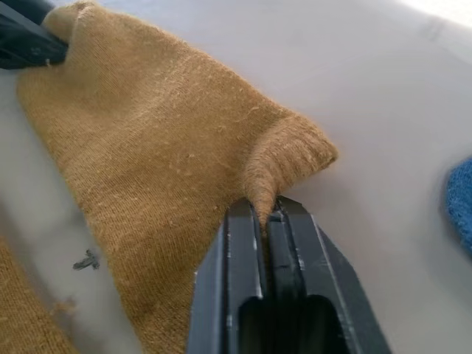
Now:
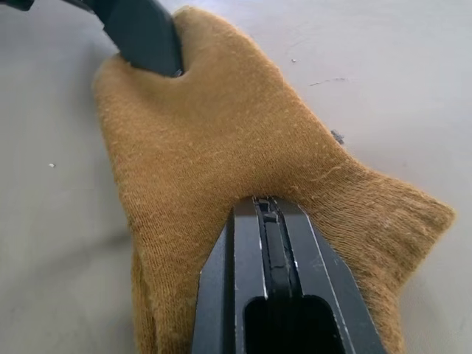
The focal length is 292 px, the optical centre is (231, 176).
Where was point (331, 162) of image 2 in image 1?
moved
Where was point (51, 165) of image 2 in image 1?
out of view
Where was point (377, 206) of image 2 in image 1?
moved
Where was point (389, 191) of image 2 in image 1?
moved
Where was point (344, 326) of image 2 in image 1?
on the gripper
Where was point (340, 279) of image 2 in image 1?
on the gripper
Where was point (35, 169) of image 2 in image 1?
out of view
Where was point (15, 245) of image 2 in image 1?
out of view
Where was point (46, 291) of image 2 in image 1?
out of view
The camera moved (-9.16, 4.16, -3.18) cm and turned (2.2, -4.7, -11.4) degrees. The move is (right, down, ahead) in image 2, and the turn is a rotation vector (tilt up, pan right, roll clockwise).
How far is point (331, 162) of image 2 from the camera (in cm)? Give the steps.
Same point in image 1: it moved, so can't triangulate
Depth ≈ 9.9 cm
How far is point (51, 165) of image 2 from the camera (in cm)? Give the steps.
Same point in image 1: out of view, so can't triangulate
Depth ≈ 12.6 cm
